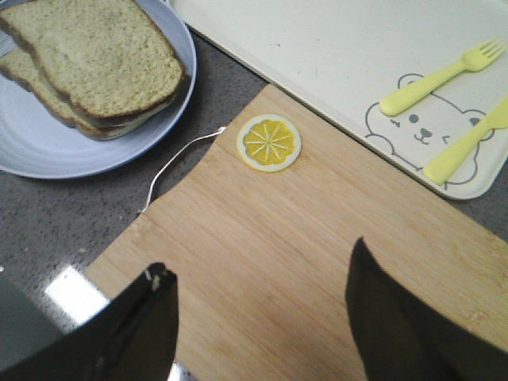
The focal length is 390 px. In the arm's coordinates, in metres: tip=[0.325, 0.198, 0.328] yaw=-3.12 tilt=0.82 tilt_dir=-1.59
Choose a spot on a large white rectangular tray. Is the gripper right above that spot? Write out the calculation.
Large white rectangular tray: pixel (337, 55)
Going straight down, the gripper lands at: (250, 340)
Offset right in the image ~ 0.095 m
Offset up in the image ~ 0.278 m
Image right, in the arm's axes = (cos(yaw), sin(yaw)) = (cos(-3.12), sin(-3.12)) = (-1.000, -0.022)
Image up, in the arm's axes = (-sin(yaw), cos(yaw)) = (0.022, -1.000)
Move = offset right * image right + offset up * image up = 0.095 * (-1.000, -0.022) + 0.278 * (0.022, -1.000) = (-0.089, -0.280) m
Target = tip + move = (0.325, 0.198) + (-0.089, -0.280) = (0.236, -0.082) m
Length of the move = sqrt((-0.089)**2 + (-0.280)**2) = 0.294 m
Lined up (within 0.02 m)? 0.294 >= 0.02, so no
